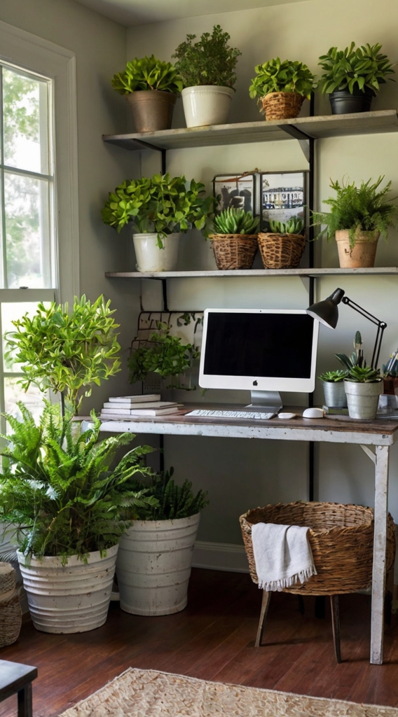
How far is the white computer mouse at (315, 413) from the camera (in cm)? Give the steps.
Opposite edges: (302, 413), (325, 413)
Physical size: about 9.1 cm
Apparent size = 325 - 302 = 23 px
Focal length: about 780 px
Depth = focal length * physical size / apparent size = 780 * 9.1 / 23 = 308.6 cm
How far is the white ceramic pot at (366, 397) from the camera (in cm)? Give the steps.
Opposite edges: (363, 382), (363, 420)
Physical size: about 14.6 cm
Apparent size = 420 - 382 = 38 px
Depth = focal length * physical size / apparent size = 780 * 14.6 / 38 = 299.7 cm
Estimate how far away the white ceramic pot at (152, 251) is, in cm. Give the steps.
Opposite edges: (134, 250), (178, 250)
Physical size: about 20.5 cm
Apparent size = 178 - 134 = 44 px
Depth = focal length * physical size / apparent size = 780 * 20.5 / 44 = 363.4 cm
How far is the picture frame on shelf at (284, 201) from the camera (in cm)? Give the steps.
Opposite edges: (267, 172), (267, 230)
Physical size: about 27.1 cm
Apparent size = 230 - 172 = 58 px
Depth = focal length * physical size / apparent size = 780 * 27.1 / 58 = 364.4 cm
